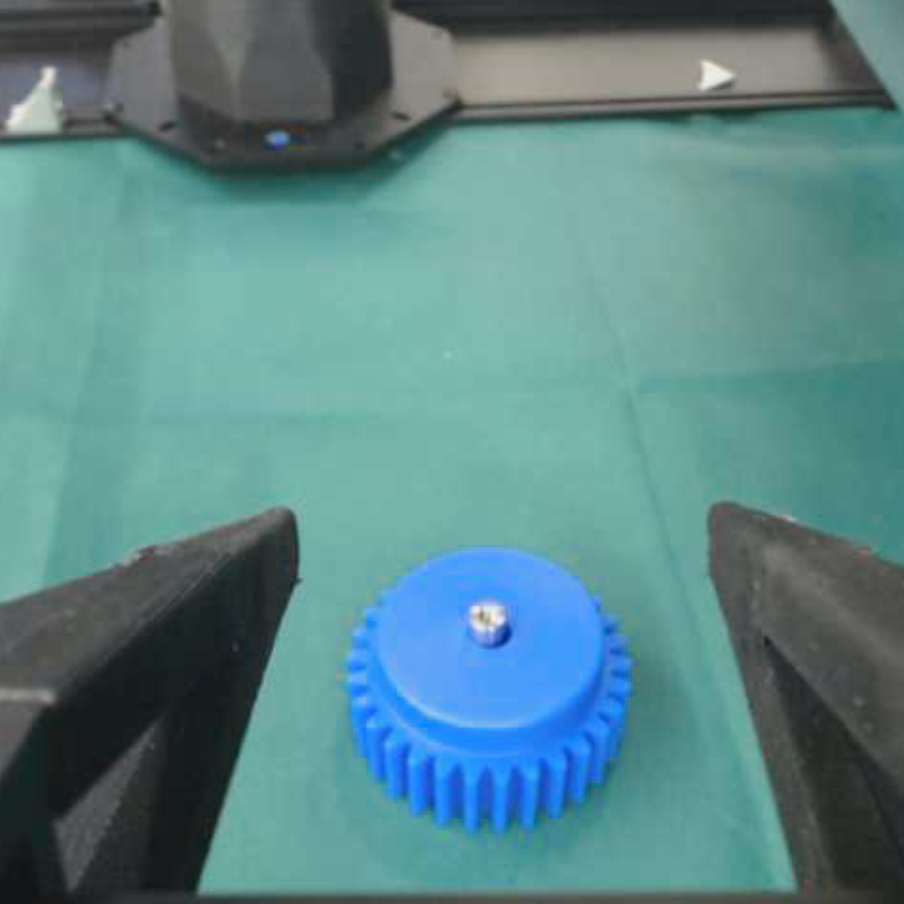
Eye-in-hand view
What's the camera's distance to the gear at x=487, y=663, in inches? 14.4 in
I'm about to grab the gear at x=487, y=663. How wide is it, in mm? 85 mm
